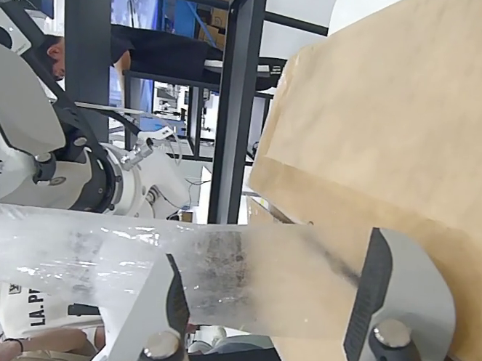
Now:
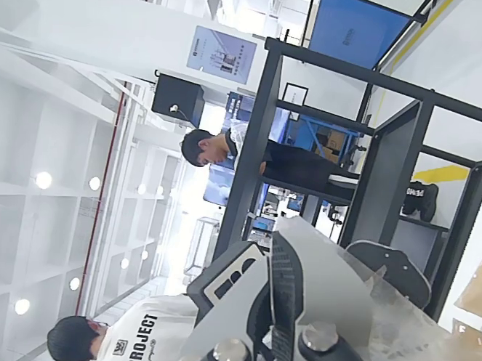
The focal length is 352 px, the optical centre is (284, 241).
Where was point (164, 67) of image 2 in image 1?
out of view
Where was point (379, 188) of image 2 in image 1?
[238, 69]
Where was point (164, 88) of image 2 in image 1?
out of view
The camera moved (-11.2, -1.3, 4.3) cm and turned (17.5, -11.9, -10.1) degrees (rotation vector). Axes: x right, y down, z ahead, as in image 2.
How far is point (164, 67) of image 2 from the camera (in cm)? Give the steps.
Same point in image 1: out of view, so can't triangulate
Estimated depth ≈ 337.0 cm
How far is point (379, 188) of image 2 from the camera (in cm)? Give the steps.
Same point in image 1: (238, 69)
Lens distortion: too large to triangulate
Estimated depth ≈ 82.9 cm
